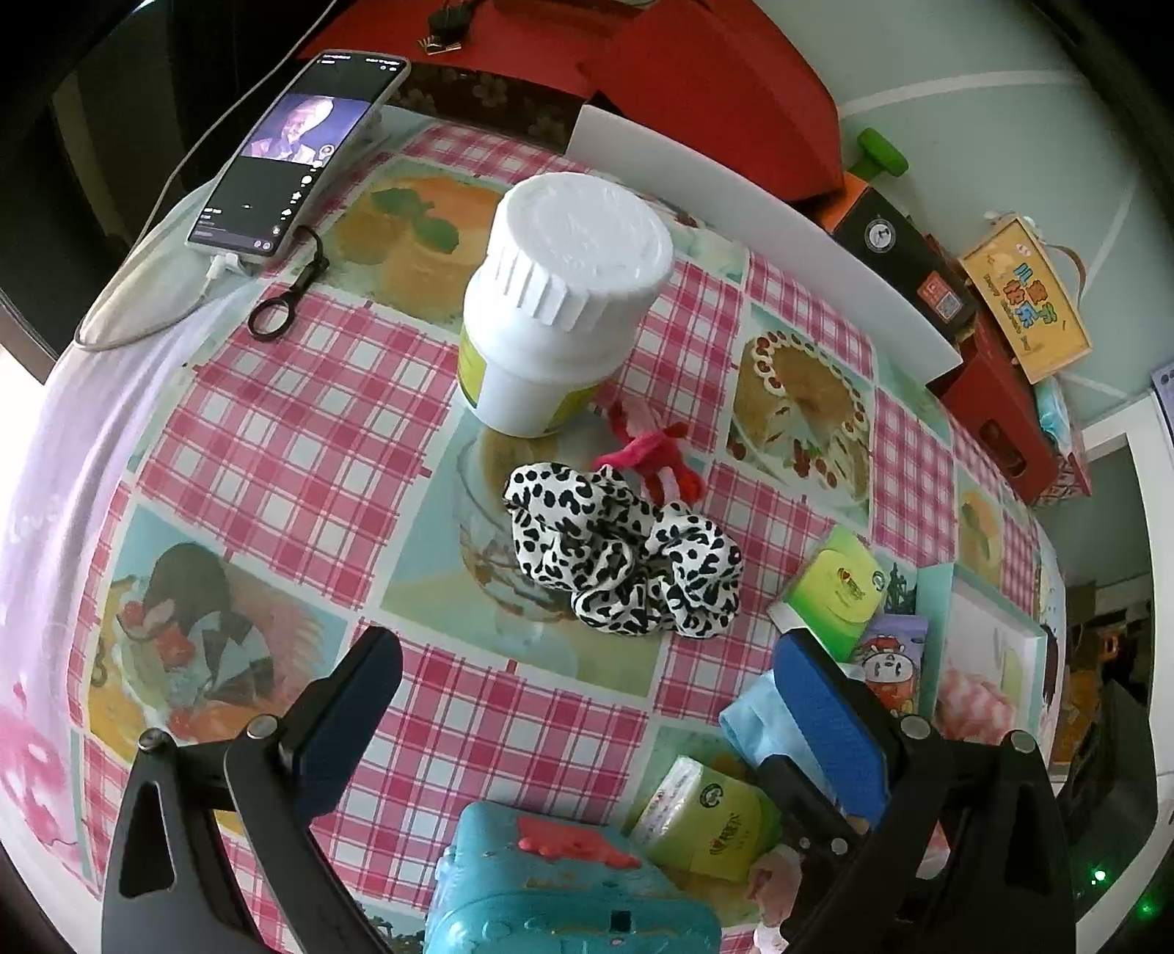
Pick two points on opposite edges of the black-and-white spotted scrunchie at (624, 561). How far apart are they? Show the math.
True size ≈ 5.2 cm
Opposite edges: (583, 623), (646, 499)
Apparent size = √((646 − 583)² + (623 − 499)²) = 139 px
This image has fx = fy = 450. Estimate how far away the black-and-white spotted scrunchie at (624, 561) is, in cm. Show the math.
Distance from the camera = focal length × true size / apparent size = 450 × 5.2 / 139 = 16.8 cm
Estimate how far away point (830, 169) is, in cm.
23.3
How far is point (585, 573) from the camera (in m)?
0.159
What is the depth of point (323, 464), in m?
0.159
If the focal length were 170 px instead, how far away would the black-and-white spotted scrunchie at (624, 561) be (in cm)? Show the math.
Distance from the camera = focal length × true size / apparent size = 170 × 5.2 / 139 = 6.4 cm
